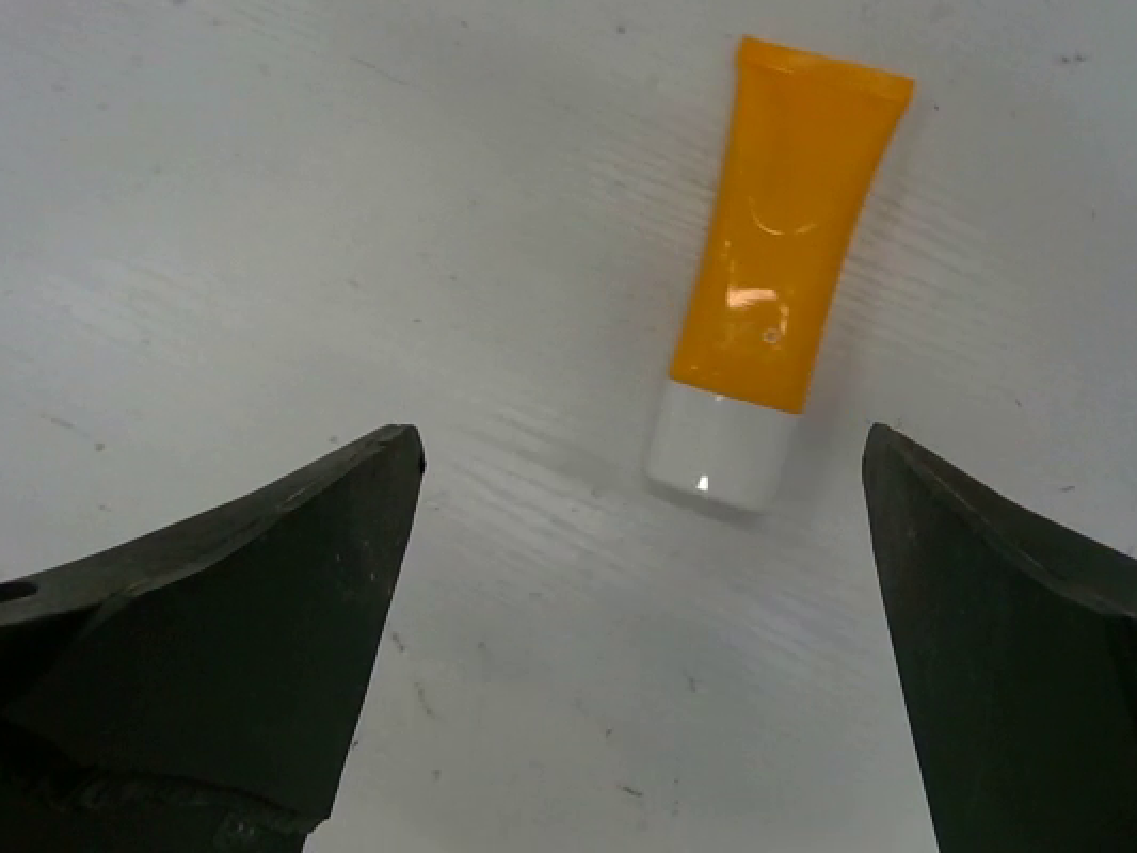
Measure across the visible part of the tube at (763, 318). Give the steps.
Physical size ≈ 11.7 cm
Edge pixels: (717, 499), (829, 59)
Apparent size = √((829 - 717)² + (499 - 59)²) = 454 px
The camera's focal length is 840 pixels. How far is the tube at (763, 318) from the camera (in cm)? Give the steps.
Distance = focal length × physical size / apparent size = 840 × 11.7 / 454 = 21.6 cm
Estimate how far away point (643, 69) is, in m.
0.223
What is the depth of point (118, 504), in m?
0.245
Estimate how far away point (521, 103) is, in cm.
22.7
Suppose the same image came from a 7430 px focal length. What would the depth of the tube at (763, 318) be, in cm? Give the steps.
Distance = focal length × physical size / apparent size = 7430 × 11.7 / 454 = 191.5 cm
